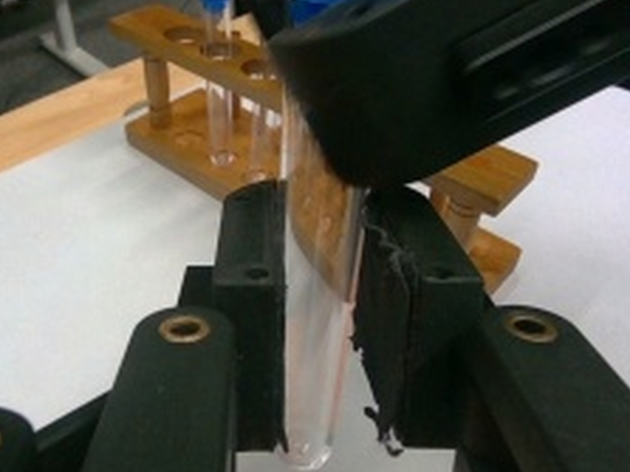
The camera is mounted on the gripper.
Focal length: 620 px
Prompt: Checking: how far is the wooden rack at [230, 142] from the spot at [18, 391], in cm?
Response: Looks like 17.6 centimeters.

Prompt: What's the distance from my viewpoint to the spot at [323, 94], in cm?
Response: The depth is 7.4 centimeters.

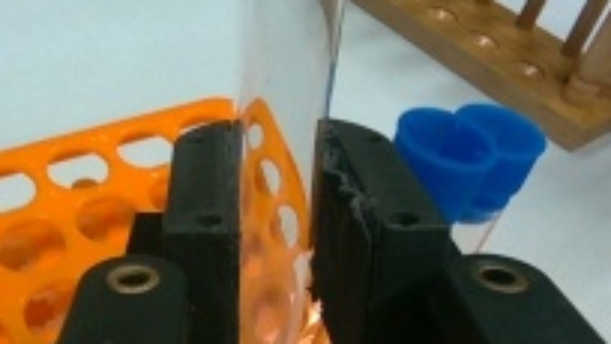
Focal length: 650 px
Prompt: Checking: how far is the spot at [438, 252] from the spot at [169, 282], in cm?
Response: Looks like 3.1 centimeters.

Prompt: What's the distance from my viewpoint to the spot at [528, 201], in cm?
Response: The depth is 29.9 centimeters.

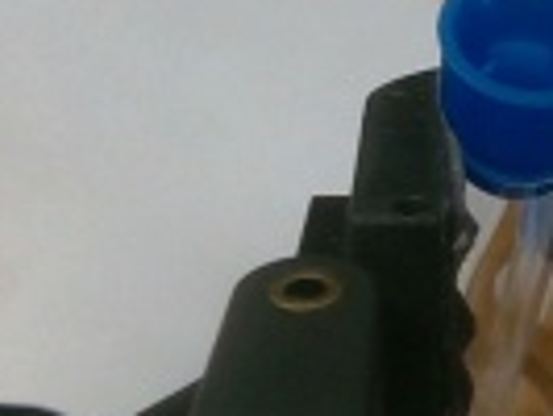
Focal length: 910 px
Prompt: Checking: how far is the blue-capped tube at [530, 93] from the spot at [501, 185], in cm?
Response: Looks like 1.3 centimeters.

Prompt: What's the distance from my viewpoint to the spot at [492, 301], in cm?
Response: The depth is 9.2 centimeters.

